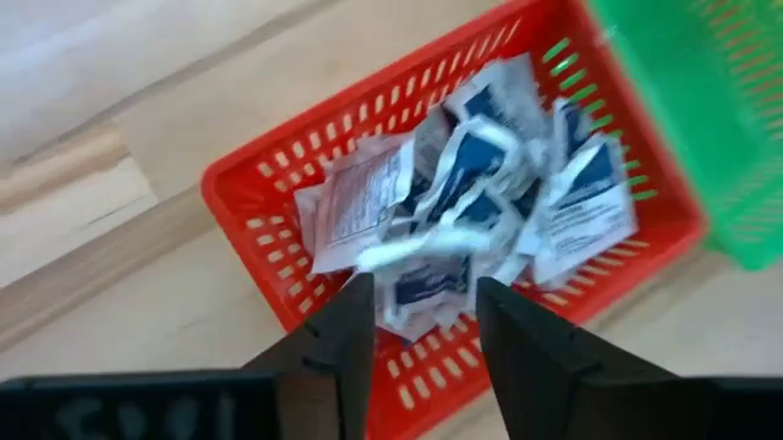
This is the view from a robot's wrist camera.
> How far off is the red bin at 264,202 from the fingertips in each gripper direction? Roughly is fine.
left by 63 millimetres, then up by 9 millimetres, then forward by 58 millimetres
